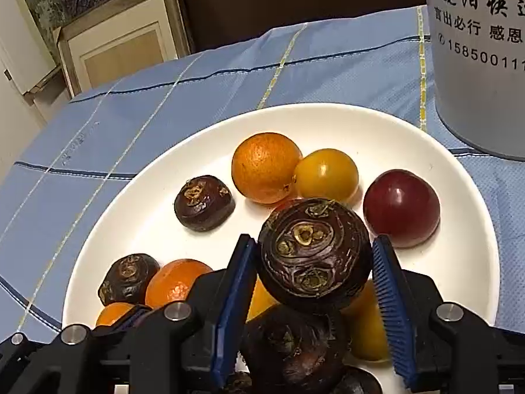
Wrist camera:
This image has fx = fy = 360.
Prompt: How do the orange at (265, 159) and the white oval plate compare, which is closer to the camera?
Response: the white oval plate

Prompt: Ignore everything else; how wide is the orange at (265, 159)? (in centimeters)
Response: about 4.0 centimetres

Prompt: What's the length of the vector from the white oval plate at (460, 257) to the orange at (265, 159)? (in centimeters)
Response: about 12.2 centimetres

